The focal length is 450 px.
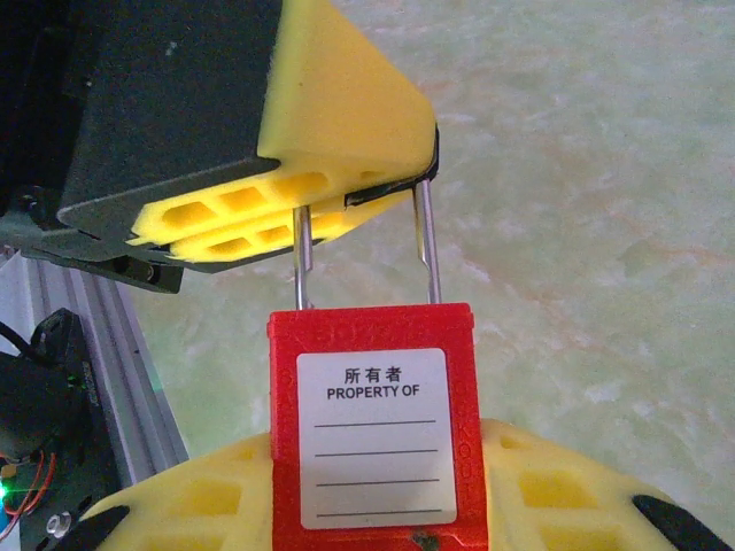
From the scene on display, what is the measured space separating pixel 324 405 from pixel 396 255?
0.19 meters

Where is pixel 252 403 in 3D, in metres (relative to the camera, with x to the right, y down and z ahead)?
(-0.069, 0.074, 0.260)

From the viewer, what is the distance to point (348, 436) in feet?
0.25

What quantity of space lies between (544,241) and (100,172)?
0.670ft

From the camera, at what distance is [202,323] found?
1.031 ft

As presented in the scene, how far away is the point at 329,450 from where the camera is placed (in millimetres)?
77

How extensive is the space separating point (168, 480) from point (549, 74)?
1.004 feet

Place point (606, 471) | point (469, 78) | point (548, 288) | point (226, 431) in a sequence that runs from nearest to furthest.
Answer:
point (606, 471) < point (548, 288) < point (226, 431) < point (469, 78)

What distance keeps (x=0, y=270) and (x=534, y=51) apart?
60.3 centimetres

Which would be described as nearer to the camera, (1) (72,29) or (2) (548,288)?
(1) (72,29)

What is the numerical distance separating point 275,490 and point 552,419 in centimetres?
14.6

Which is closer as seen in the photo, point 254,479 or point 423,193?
point 254,479

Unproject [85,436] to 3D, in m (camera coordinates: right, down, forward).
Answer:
(-0.194, 0.109, 0.300)

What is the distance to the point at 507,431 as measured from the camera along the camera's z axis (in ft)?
0.28

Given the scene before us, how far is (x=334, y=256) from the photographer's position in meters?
0.29

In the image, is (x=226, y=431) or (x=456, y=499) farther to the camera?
(x=226, y=431)

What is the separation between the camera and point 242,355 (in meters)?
0.28

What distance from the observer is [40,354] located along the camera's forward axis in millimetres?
364

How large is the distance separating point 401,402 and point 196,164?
5.3 centimetres

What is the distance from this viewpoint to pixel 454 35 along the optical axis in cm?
35.1

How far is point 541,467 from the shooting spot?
71 mm

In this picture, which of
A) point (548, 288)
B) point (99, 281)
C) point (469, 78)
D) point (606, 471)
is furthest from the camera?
point (99, 281)

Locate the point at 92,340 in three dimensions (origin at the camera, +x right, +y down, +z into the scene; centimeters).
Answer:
(-23.0, 5.3, 36.7)
